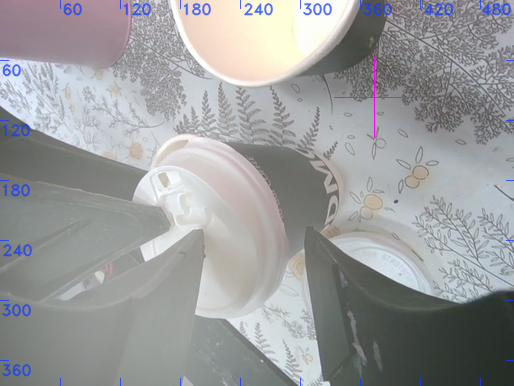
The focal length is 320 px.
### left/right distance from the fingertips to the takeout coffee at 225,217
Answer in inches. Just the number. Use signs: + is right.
-0.5

